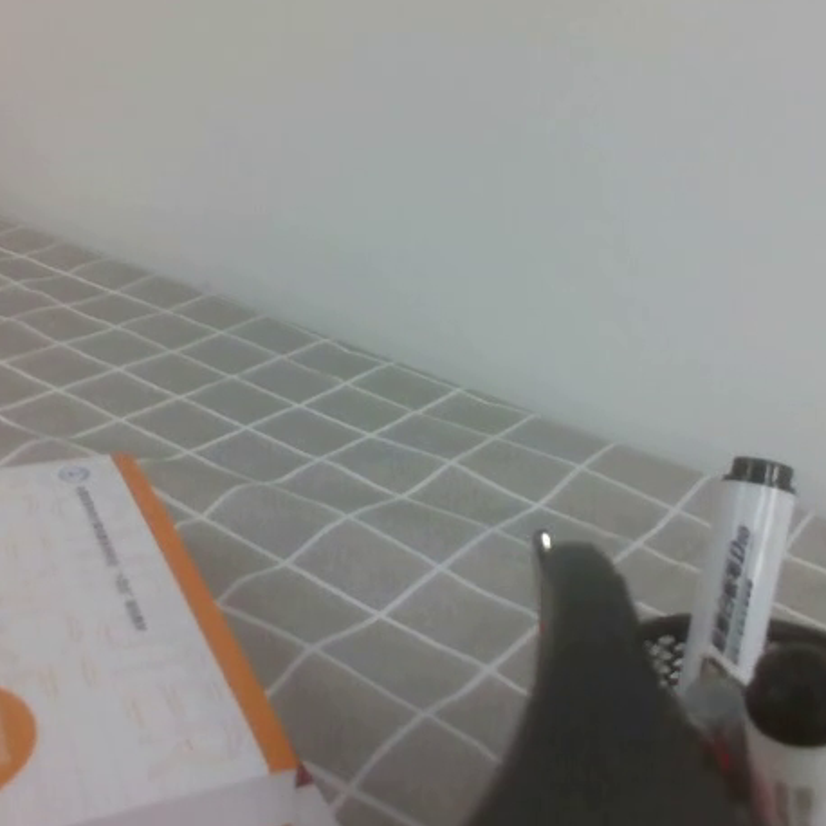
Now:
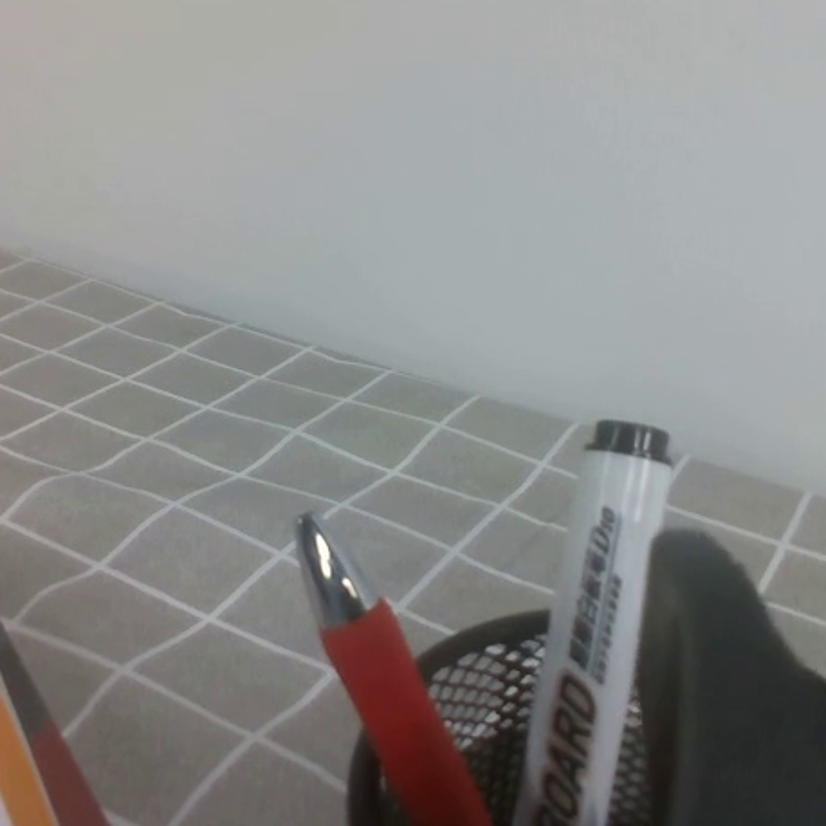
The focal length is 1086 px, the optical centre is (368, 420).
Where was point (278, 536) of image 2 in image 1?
[438, 551]
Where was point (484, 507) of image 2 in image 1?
[621, 543]
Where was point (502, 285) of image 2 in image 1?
[644, 345]
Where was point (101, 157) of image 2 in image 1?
[285, 208]
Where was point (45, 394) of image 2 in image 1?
[231, 413]
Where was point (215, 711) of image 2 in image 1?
[389, 690]
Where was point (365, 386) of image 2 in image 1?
[511, 427]
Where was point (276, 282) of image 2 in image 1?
[433, 328]
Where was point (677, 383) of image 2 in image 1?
[804, 445]
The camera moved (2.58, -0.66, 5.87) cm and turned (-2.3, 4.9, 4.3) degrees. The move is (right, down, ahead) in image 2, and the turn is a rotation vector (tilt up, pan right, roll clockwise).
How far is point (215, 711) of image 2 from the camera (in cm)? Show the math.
Match in image 1: (389, 690)
Lens distortion: small
Without the rotation = (389, 690) rotated by (2.3, -4.9, -4.3) degrees = (315, 646)
Parallax in x = 315 - 215 = 100 px
Pixels from centre = 315 - 368 = -53 px
Depth = (focal length * move right - pixels from centre * move ahead) / parallax = (1086 * 2.58 - (-53) * 5.87) / 100 = (2801.88 - (-311.11)) / 100 = 3112.99 / 100 = 31.1 cm
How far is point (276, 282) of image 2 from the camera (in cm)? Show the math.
Match in image 1: (433, 328)
Lens distortion: small
Without the rotation = (433, 328) rotated by (2.3, -4.9, -4.3) degrees = (331, 283)
Parallax in x = 331 - 276 = 55 px
Pixels from centre = 331 - 368 = -37 px
Depth = (focal length * move right - pixels from centre * move ahead) / parallax = (1086 * 2.58 - (-37) * 5.87) / 55 = (2801.88 - (-217.19)) / 55 = 3019.07 / 55 = 54.9 cm
